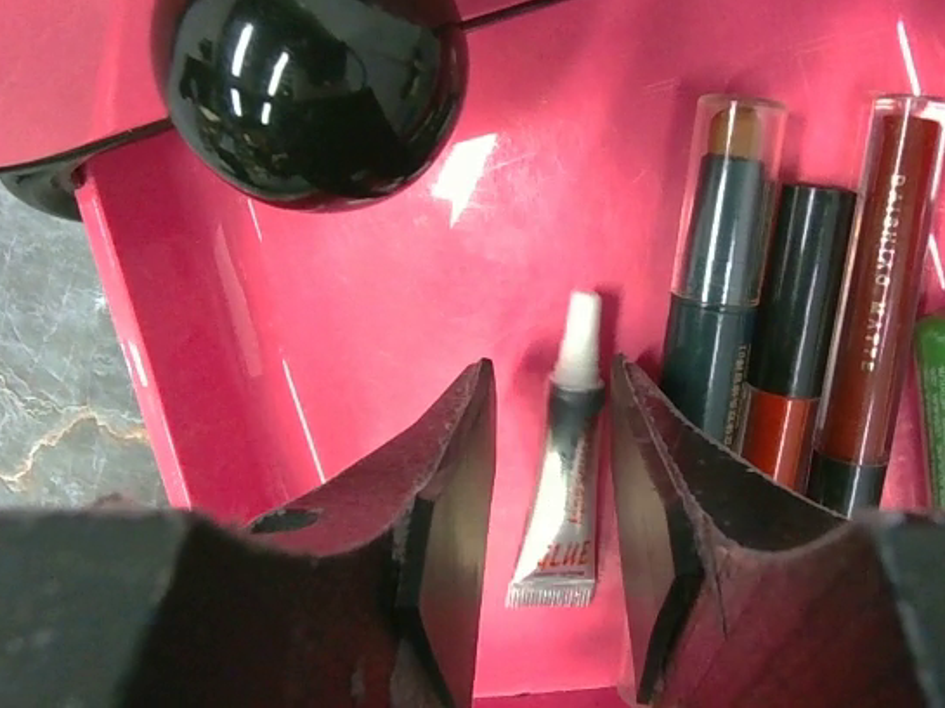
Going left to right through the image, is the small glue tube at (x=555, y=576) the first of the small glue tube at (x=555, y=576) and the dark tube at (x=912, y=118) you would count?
Yes

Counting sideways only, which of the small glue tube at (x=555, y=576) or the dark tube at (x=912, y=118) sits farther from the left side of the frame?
The dark tube

